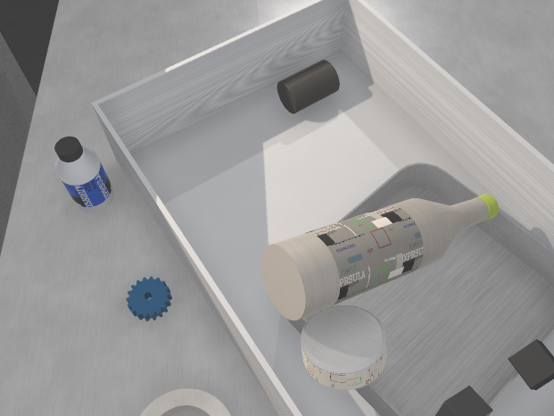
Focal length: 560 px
Prompt: I'd like the distance from the camera to the cylinder at x=308, y=87. Round it. Spell it out.
Response: Eighty centimetres.

Prompt: From where this photo was taken, how far away is the bottle at x=364, y=252? Round it. Spell it out.
Response: Fifty-four centimetres.

Prompt: Out of point x=124, y=82 and the block at x=536, y=365, which one is the farther away?
Response: Point x=124, y=82.

Prompt: Estimate depth: point x=490, y=278. Round it. Spell it out.
Response: Sixty-nine centimetres.

Prompt: How far off is point x=417, y=386 from whoever took this picture? Round it. Spell it out.
Response: Sixty-two centimetres.

Prompt: In this picture, how far from the camera is point x=9, y=281? Round it. Spell it out.
Response: Seventy-one centimetres.

